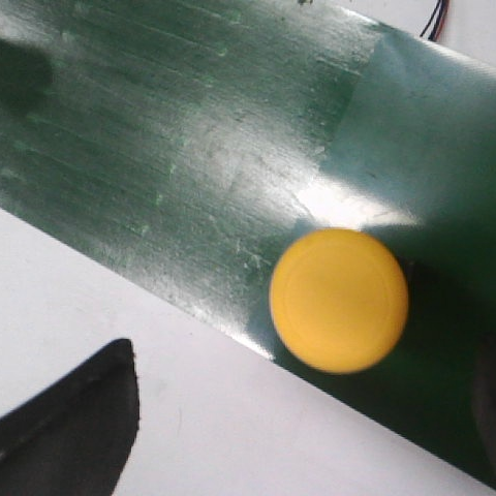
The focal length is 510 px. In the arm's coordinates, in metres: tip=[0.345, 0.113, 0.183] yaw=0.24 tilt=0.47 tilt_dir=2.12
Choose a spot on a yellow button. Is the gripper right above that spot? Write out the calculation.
Yellow button: at (339, 295)
Where the gripper would land: (327, 363)
Gap right in the picture ≈ 0.003 m
Gap up in the picture ≈ 0.018 m
Picture right, in the arm's axes = (cos(yaw), sin(yaw)) = (cos(0.24), sin(0.24)) = (0.971, 0.238)
Picture up, in the arm's axes = (-sin(yaw), cos(yaw)) = (-0.238, 0.971)
Move = gap right × picture right + gap up × picture up = 0.003 × (0.971, 0.238) + 0.018 × (-0.238, 0.971) = (-0.001, 0.018) m
New position = tip + move = (0.345, 0.113) + (-0.001, 0.018) = (0.344, 0.131) m
Length of the move = √((-0.001)² + 0.018²) = 0.018 m
Lined up (within 0.02 m)? 0.018 < 0.02, so yes
